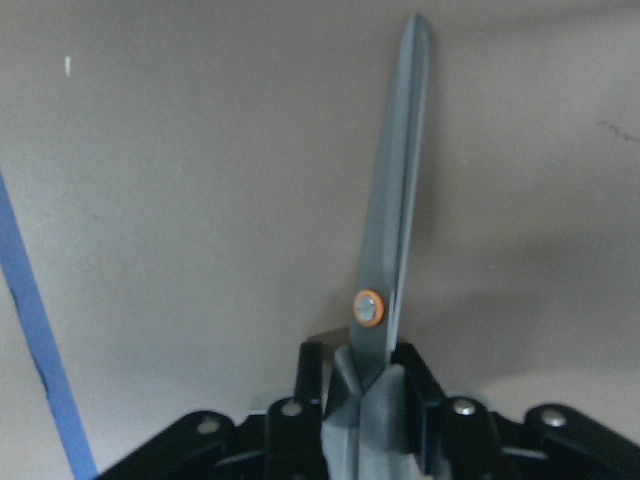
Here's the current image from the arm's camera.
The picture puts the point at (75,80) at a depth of 138 millimeters.
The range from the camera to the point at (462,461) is 88 millimeters.
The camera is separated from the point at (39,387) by 163 millimeters.
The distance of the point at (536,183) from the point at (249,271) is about 92 millimeters.
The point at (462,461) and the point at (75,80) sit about 144 millimeters from each other.
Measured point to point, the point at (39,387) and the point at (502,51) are 187 millimeters apart.
